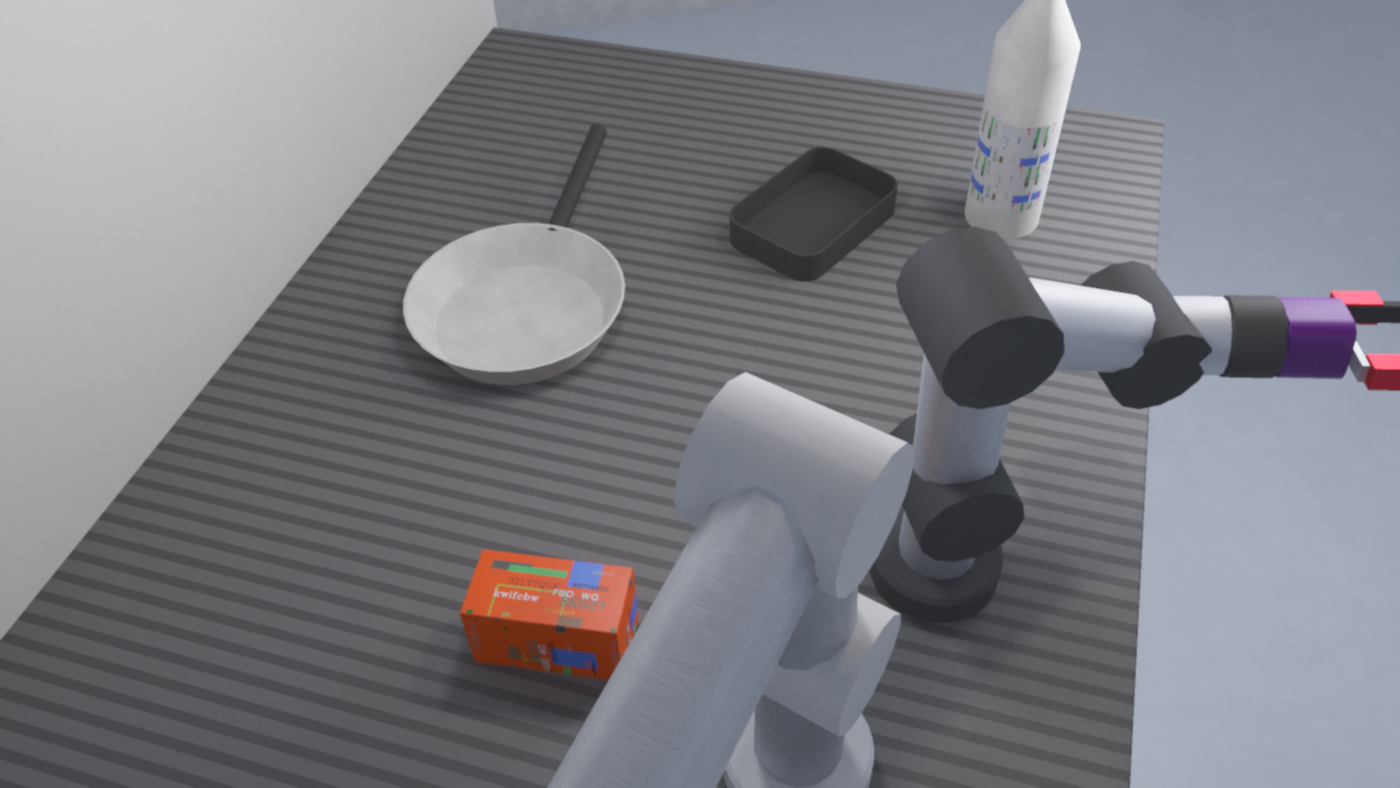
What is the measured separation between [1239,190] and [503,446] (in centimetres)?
205.9

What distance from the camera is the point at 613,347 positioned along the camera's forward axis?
127.2 centimetres

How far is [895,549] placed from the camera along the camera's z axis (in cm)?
103.8

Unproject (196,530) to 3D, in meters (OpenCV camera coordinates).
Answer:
(-0.481, 0.130, 1.115)

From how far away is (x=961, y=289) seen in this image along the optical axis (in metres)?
0.796

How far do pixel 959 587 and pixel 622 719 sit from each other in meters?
0.543

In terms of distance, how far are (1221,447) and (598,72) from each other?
1.289 m

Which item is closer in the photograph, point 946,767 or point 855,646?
point 855,646

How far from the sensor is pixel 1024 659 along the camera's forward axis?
0.999 metres

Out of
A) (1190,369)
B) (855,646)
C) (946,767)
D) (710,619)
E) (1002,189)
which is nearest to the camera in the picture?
(710,619)

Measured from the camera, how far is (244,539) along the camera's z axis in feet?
3.629

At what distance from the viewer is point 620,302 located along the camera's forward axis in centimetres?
125.4

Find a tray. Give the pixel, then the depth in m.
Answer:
[812,213], 1.418 m

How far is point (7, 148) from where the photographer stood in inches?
37.06

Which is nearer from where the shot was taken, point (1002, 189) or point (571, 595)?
point (571, 595)

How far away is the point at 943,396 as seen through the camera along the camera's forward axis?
2.810ft

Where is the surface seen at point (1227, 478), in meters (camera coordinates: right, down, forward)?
(0.924, 0.148, 2.045)

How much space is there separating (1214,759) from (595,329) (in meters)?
1.126
